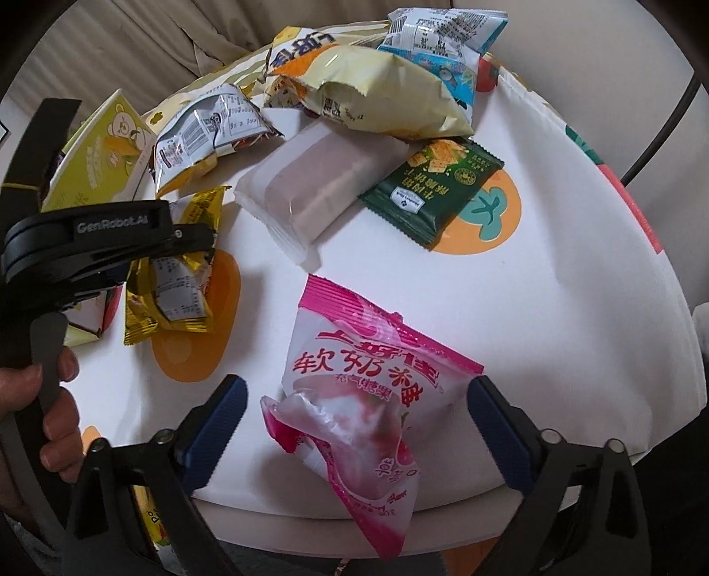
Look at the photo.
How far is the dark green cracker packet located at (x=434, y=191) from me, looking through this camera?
14.1 cm
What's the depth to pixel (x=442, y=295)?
13.0 cm
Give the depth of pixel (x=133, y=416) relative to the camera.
14.8 cm
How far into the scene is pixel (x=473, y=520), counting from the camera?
8.2 cm
